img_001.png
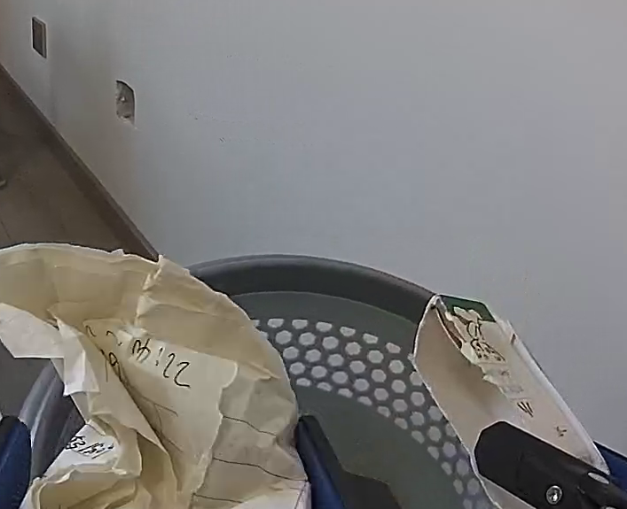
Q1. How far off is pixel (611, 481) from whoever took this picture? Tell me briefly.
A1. That's 129 millimetres.

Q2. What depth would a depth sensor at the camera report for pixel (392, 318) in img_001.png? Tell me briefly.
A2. Close to 308 millimetres.

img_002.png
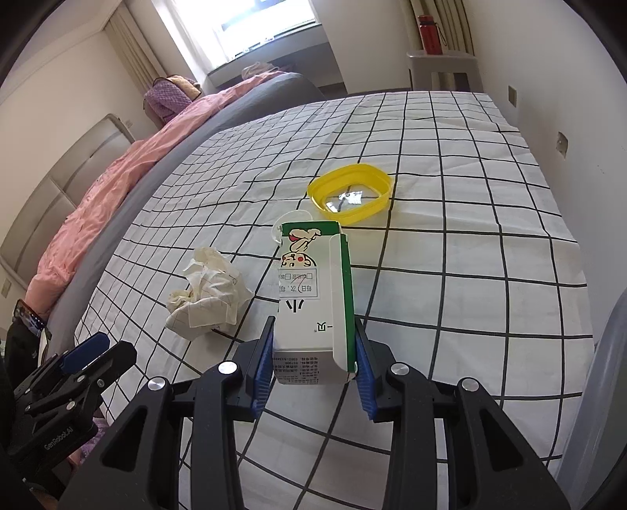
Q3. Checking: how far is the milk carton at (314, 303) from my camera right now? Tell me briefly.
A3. I'd say 113 millimetres.

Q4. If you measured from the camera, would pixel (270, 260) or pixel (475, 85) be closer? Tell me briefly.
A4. Pixel (270, 260) is closer.

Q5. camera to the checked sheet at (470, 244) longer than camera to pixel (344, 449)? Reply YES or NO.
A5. YES

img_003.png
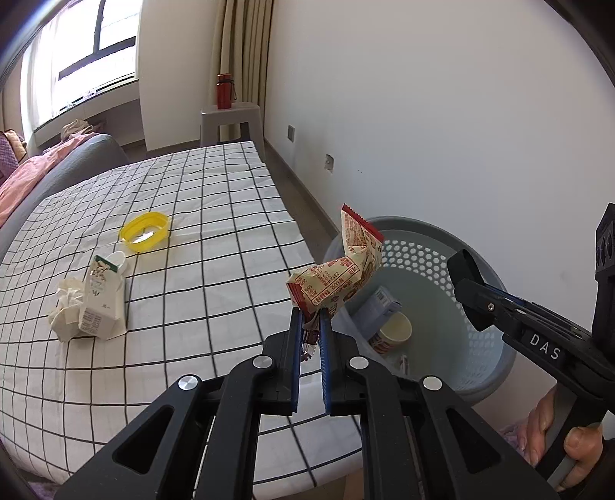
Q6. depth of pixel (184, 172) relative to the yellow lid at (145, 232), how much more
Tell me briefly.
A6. My estimate is 137 millimetres.

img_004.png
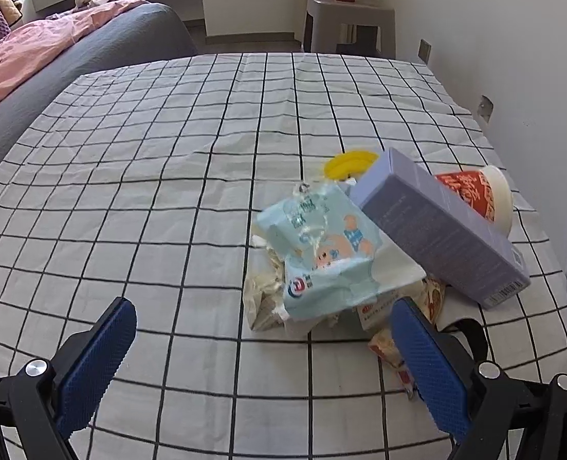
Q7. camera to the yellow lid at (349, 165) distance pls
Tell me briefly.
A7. Somewhere near 304 millimetres.

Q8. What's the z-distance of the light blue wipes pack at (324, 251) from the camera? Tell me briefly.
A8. The light blue wipes pack at (324, 251) sits about 167 millimetres away.

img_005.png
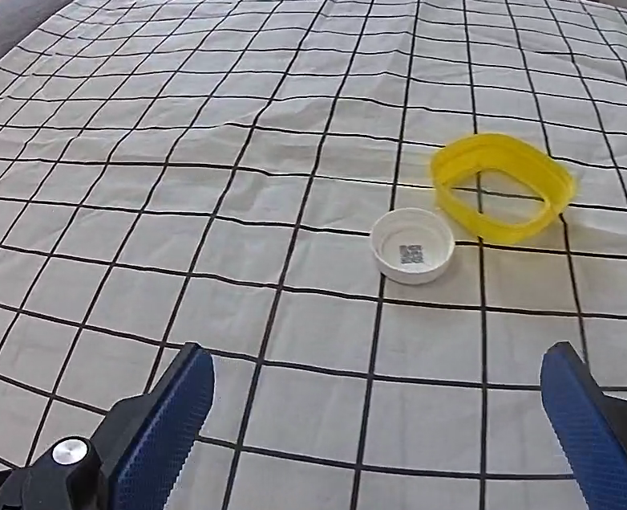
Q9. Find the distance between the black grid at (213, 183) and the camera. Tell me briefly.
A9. I'd estimate 280 millimetres.

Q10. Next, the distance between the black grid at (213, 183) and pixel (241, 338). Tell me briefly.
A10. Just about 105 millimetres.

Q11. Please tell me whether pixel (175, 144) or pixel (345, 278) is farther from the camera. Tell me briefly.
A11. Pixel (175, 144) is deeper.

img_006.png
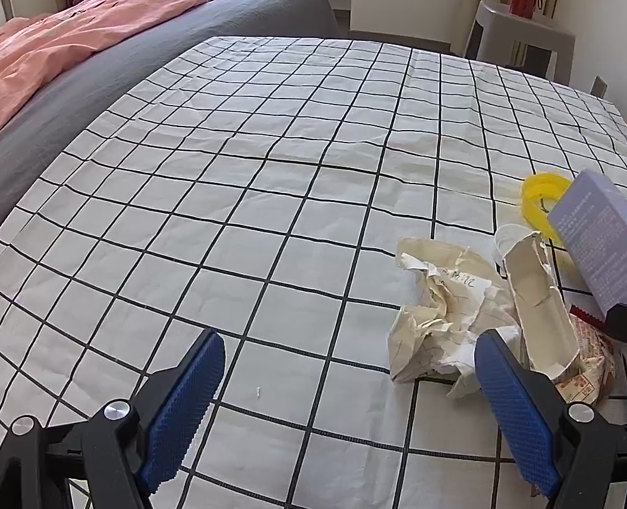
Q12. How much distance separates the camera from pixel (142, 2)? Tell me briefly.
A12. It's about 541 millimetres away.

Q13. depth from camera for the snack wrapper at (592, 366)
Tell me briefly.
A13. About 132 millimetres from the camera.

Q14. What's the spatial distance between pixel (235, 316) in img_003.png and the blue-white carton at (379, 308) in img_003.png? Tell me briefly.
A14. Estimated: 248 millimetres.

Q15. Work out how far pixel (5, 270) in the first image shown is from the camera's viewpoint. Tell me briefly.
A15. Estimated at 103 millimetres.

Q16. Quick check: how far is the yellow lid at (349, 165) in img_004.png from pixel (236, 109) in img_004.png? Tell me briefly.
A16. They're about 175 millimetres apart.

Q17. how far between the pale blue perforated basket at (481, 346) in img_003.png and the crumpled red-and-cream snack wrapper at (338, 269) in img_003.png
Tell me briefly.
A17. It's about 277 millimetres.

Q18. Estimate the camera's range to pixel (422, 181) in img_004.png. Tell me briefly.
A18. It's about 166 millimetres away.

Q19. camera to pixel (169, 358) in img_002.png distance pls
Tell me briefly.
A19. Maybe 181 millimetres.

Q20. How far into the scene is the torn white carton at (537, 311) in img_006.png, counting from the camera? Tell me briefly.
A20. I'd say 153 millimetres.

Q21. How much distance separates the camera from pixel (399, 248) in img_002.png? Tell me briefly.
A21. Depth: 171 millimetres.

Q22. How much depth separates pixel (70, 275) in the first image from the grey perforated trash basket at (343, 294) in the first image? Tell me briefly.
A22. The grey perforated trash basket at (343, 294) in the first image sits 198 millimetres further back.

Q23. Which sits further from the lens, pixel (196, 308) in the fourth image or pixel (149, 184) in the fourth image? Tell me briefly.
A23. Pixel (149, 184) in the fourth image is the farther one.

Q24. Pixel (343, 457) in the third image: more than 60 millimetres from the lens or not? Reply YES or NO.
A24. YES

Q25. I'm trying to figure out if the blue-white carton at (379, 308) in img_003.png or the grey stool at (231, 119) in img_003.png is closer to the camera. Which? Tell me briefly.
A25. The blue-white carton is closer to the camera.

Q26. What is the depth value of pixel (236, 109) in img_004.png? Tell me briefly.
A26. I'd estimate 384 millimetres.

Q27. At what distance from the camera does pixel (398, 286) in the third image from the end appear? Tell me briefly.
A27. Looks like 147 millimetres.

